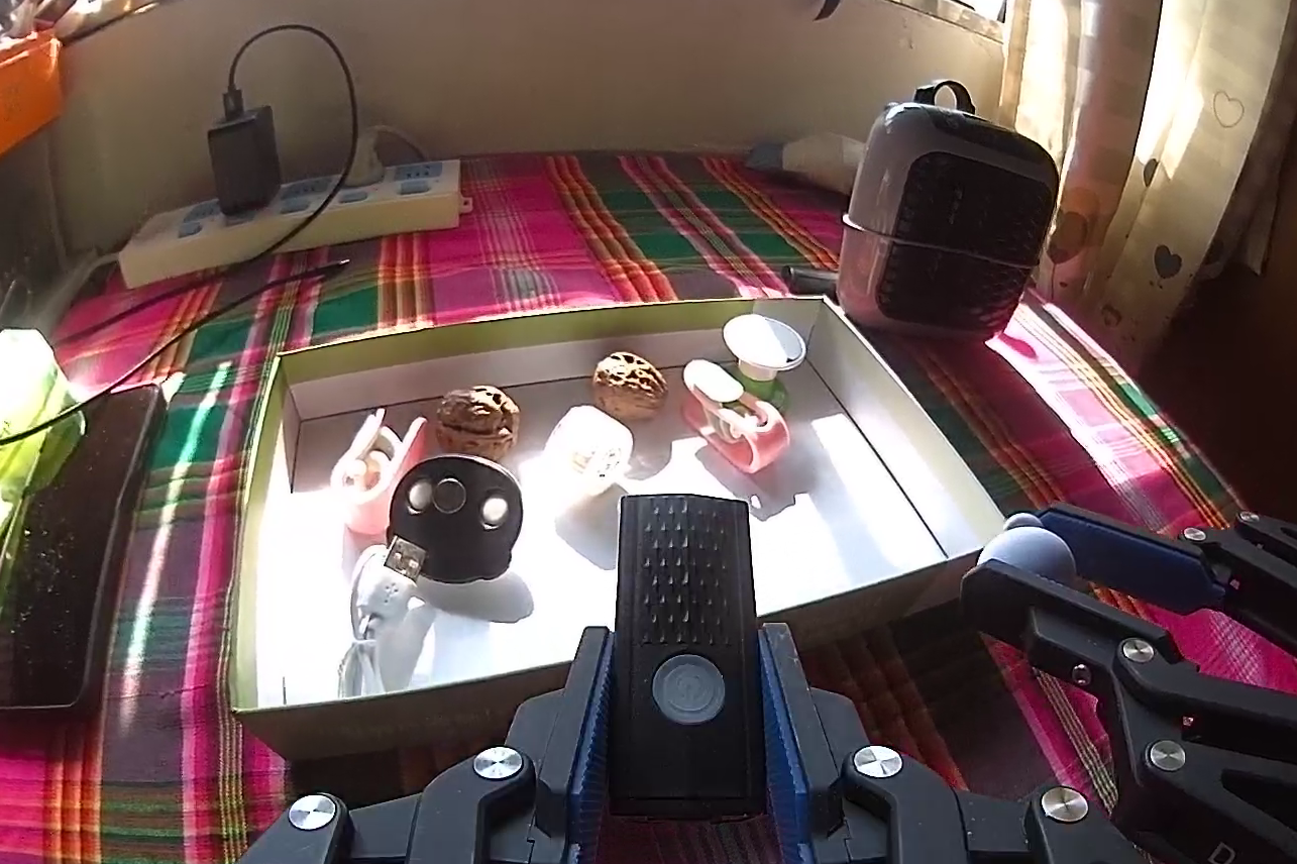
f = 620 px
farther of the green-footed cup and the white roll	the green-footed cup
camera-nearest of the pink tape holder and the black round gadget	the black round gadget
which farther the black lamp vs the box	the box
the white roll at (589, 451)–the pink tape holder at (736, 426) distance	0.06 metres
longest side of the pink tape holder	0.05 metres
